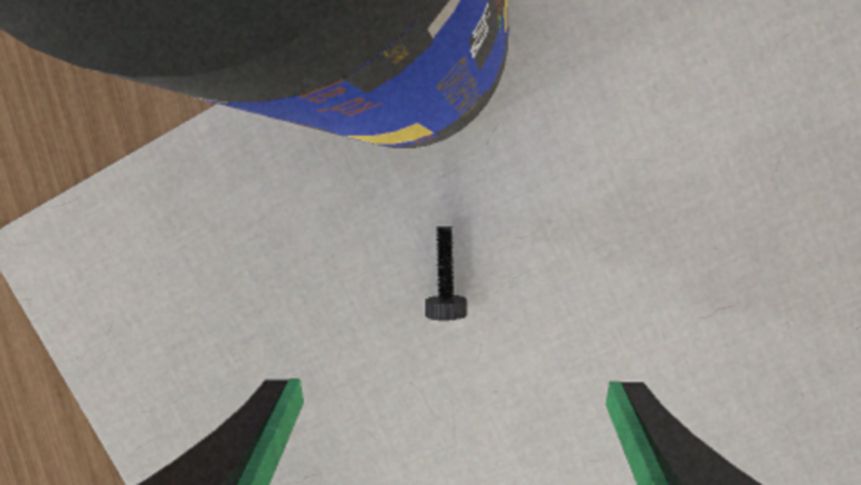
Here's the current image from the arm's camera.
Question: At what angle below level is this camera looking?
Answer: 78°.

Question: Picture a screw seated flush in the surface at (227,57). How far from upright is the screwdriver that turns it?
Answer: 58°.

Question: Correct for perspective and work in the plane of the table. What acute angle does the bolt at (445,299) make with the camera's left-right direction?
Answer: 88°.

